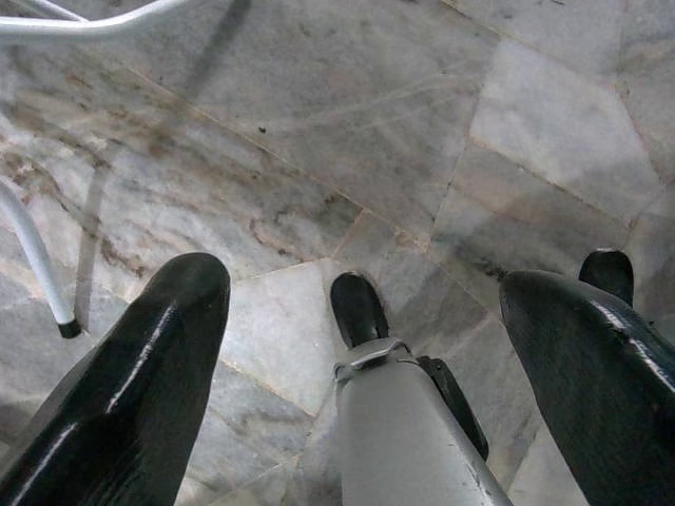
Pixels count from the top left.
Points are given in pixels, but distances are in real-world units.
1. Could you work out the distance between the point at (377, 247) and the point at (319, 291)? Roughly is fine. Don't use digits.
one hundred ten millimetres
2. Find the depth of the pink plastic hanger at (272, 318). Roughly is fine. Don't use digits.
not in the image
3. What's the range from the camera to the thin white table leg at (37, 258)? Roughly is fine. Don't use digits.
five hundred seventy-six millimetres
